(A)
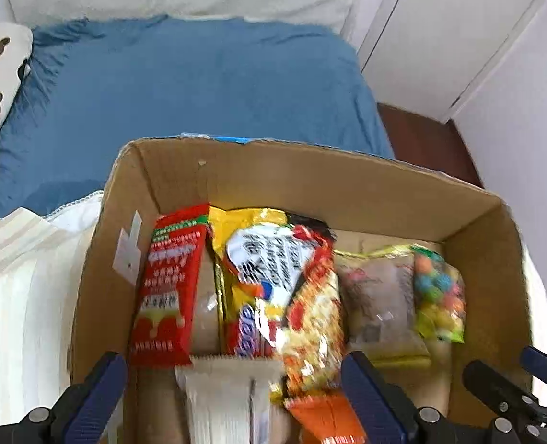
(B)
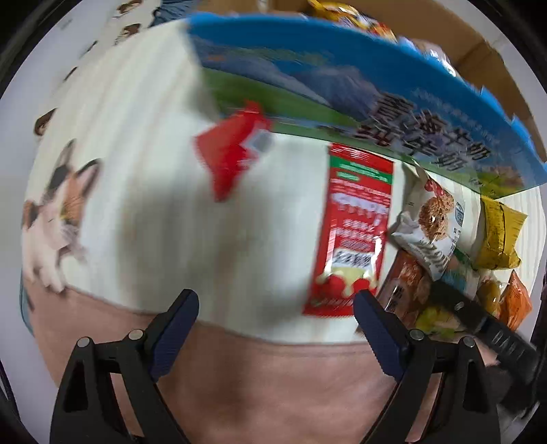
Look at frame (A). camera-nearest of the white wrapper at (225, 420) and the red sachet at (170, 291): the white wrapper
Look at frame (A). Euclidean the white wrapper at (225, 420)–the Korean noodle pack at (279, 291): 0.10 m
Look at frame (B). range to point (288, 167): 0.14 m
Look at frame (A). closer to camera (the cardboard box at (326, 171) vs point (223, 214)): the cardboard box at (326, 171)
